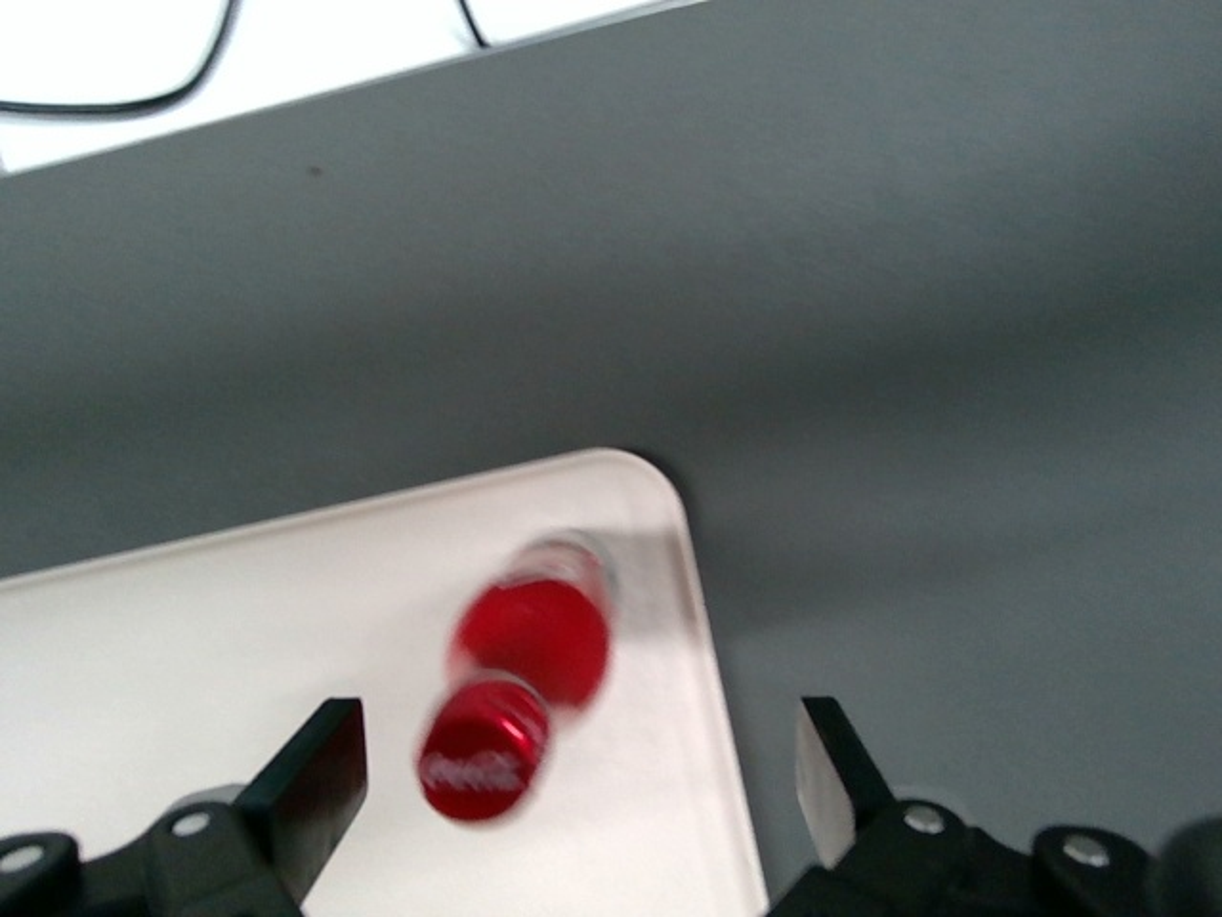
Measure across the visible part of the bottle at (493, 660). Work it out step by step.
Actual size ~ 4.4 cm
Endpoints: (454, 632), (567, 713)
Apparent size = sqrt((567 - 454)**2 + (713 - 632)**2) = 139 px
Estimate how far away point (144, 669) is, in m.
0.335
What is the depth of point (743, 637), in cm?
33.6
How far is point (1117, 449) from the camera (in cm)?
33.5
